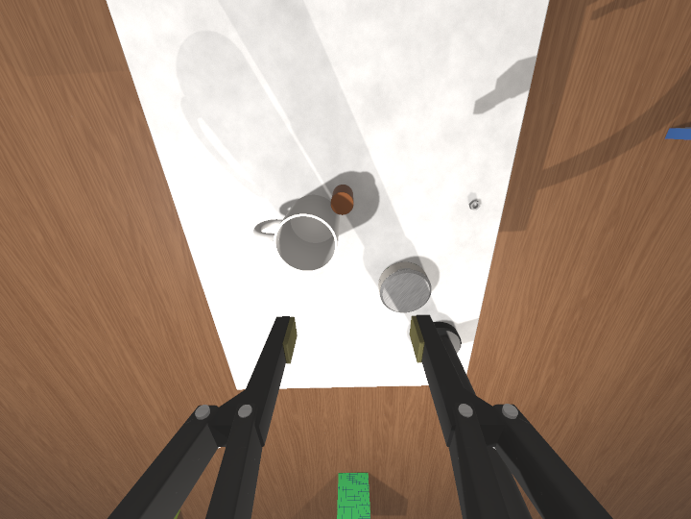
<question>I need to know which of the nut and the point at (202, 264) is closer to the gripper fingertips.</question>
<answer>The nut.</answer>
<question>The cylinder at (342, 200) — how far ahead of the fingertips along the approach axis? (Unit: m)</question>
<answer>0.241 m.</answer>
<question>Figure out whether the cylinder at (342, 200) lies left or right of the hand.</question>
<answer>Left.</answer>
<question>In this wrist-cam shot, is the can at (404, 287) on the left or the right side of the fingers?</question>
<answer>Right.</answer>
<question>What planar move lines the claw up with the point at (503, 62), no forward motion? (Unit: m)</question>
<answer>Right: 0.186 m / up: 0.154 m.</answer>
